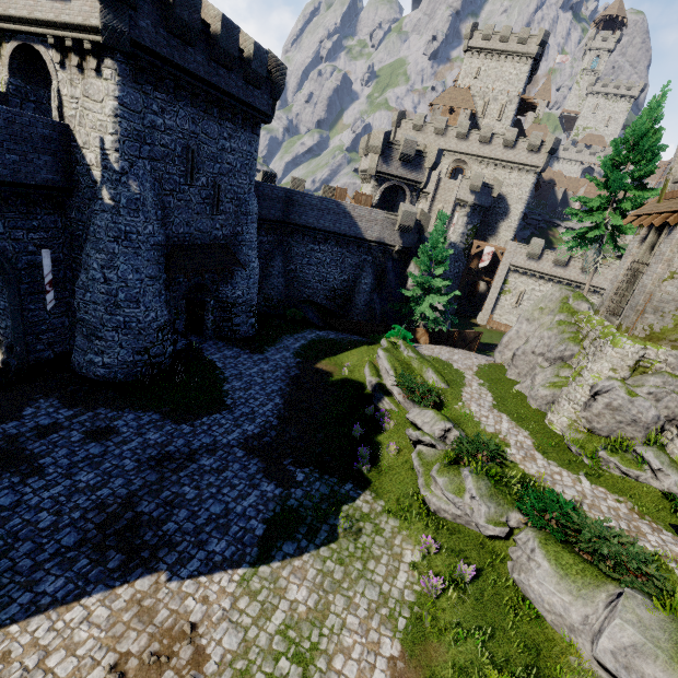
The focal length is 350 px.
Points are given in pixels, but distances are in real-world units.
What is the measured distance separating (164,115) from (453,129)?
4226 cm

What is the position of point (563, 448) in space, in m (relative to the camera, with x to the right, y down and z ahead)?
(10.16, 4.97, 15.65)

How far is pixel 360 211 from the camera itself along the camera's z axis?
3011 centimetres

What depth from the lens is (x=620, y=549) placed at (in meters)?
9.47

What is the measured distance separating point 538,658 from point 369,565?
4.81m

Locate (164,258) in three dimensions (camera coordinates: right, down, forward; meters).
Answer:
(-8.92, -4.11, 18.05)

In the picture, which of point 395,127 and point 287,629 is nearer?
point 287,629

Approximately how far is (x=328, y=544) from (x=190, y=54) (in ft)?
67.8

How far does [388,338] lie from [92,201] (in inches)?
729

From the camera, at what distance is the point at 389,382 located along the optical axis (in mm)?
19855

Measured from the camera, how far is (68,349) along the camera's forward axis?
1884cm

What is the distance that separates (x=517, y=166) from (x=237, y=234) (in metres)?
40.3

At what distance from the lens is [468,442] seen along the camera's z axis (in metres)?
14.7

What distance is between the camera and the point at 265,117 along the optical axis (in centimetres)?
2165

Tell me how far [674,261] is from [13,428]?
27.6m

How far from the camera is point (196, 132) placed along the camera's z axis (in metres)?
17.8

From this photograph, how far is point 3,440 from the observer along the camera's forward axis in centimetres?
1289

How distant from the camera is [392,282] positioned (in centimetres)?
3260

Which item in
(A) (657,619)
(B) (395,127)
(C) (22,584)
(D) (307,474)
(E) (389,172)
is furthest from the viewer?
(B) (395,127)

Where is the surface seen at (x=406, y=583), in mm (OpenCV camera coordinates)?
(2049, 7433, 10568)

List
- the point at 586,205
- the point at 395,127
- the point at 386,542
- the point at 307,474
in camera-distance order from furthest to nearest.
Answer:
1. the point at 395,127
2. the point at 586,205
3. the point at 307,474
4. the point at 386,542

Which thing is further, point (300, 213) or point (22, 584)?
point (300, 213)

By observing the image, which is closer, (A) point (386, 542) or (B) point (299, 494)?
(A) point (386, 542)
